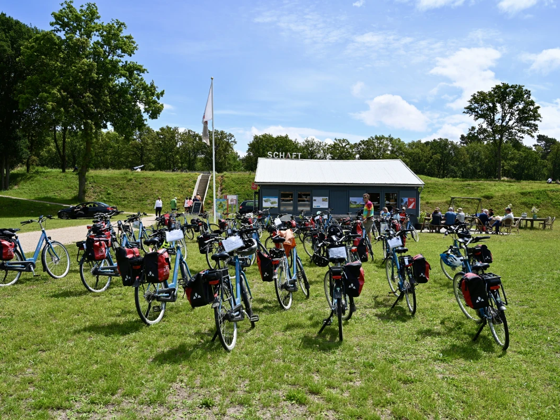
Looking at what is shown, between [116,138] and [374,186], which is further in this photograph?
[116,138]

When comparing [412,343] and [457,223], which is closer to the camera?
[412,343]

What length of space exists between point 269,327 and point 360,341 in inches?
46.8

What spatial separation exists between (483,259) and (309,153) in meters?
62.8

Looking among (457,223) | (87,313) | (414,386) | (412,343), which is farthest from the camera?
(457,223)

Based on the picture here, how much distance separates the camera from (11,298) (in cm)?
625

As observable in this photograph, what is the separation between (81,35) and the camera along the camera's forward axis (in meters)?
27.9

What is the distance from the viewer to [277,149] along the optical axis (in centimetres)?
6382

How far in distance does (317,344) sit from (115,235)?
18.4ft

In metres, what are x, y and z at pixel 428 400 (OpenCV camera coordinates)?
(1.29, 1.67, 3.34)

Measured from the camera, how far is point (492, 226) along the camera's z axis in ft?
57.4

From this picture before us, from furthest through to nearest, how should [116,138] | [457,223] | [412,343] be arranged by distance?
[116,138], [457,223], [412,343]

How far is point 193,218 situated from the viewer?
12.4 metres

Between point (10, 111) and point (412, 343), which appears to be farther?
point (10, 111)

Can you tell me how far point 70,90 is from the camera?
27072 millimetres

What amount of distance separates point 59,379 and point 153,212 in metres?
27.5

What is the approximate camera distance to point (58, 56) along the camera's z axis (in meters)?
26.7

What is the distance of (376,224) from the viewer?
50.5ft

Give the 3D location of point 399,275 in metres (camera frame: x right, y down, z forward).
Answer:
(1.88, 1.03, 6.01)

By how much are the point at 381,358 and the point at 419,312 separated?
6.25 feet

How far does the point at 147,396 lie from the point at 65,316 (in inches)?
110

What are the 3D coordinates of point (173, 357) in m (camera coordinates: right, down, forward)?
(-1.18, 1.62, 4.14)

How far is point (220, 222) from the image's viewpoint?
33.6ft
